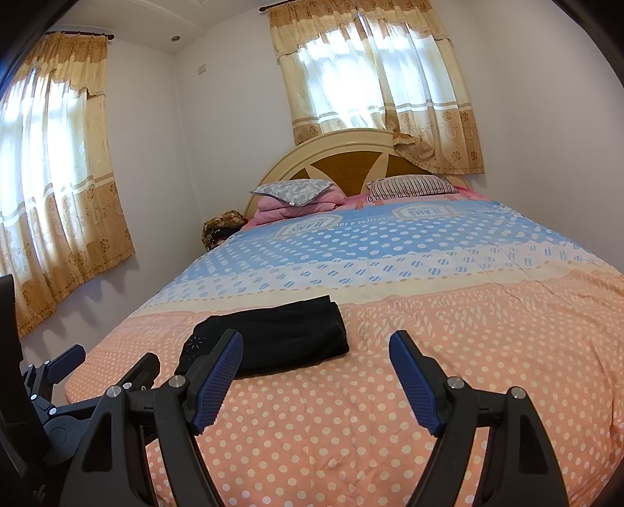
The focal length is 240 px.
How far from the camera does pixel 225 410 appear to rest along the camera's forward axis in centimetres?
28.0

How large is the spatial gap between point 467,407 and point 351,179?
1875 millimetres

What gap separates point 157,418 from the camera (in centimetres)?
5.0

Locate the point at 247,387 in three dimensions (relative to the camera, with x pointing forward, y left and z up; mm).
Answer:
(320, 100, -183)

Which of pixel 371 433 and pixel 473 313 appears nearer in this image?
pixel 371 433

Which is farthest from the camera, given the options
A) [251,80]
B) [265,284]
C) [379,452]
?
[251,80]

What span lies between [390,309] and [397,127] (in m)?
1.705

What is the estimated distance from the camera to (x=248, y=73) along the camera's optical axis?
1.570 meters

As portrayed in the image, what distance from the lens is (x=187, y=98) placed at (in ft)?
5.590

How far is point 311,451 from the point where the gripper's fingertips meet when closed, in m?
0.190

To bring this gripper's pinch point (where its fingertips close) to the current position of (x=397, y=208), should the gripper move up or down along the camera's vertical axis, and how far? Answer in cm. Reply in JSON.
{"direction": "up", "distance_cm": 34.8}

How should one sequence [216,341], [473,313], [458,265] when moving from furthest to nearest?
1. [458,265]
2. [216,341]
3. [473,313]

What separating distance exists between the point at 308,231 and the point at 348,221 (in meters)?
0.199

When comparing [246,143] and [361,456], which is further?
[246,143]

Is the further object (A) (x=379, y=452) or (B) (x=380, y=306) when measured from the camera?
(B) (x=380, y=306)

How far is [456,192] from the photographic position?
52.12 inches

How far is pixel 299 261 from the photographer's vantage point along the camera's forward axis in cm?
75.6

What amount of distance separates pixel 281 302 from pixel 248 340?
0.527 feet

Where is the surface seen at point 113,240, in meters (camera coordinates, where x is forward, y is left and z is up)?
(1.100, 1.250, 0.164)

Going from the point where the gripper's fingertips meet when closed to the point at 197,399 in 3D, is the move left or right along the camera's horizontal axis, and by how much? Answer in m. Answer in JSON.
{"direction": "left", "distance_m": 0.039}

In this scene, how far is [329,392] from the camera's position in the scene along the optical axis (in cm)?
29.2

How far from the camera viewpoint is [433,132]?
147.9cm

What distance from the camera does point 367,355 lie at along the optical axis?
1.104ft

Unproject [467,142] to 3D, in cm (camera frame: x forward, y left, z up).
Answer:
(143.4, -124.1, 100.5)

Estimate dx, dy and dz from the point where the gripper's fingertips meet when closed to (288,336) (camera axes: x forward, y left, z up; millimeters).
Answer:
(260, 43, -80)

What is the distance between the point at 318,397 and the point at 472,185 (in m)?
2.049

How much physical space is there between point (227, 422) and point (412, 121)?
2.060 m
